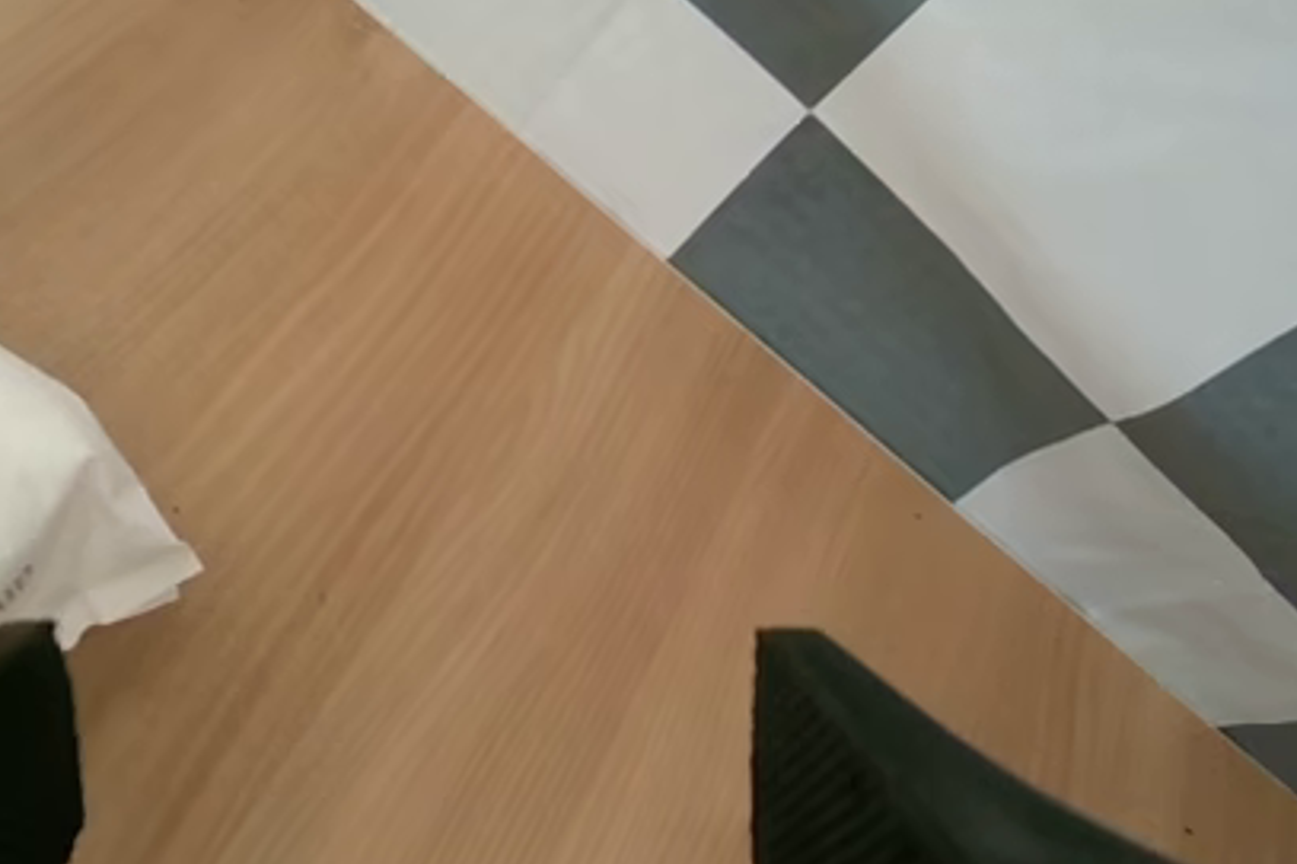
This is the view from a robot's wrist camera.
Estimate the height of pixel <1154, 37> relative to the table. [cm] About 17.9cm.
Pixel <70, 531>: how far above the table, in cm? About 5.0cm.
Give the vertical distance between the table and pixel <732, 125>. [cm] About 5.6cm.
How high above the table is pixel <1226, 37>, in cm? About 19.4cm.
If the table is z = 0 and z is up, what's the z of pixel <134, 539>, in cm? About 4.3cm.
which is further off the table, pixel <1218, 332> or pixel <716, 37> Pixel <1218, 332>.
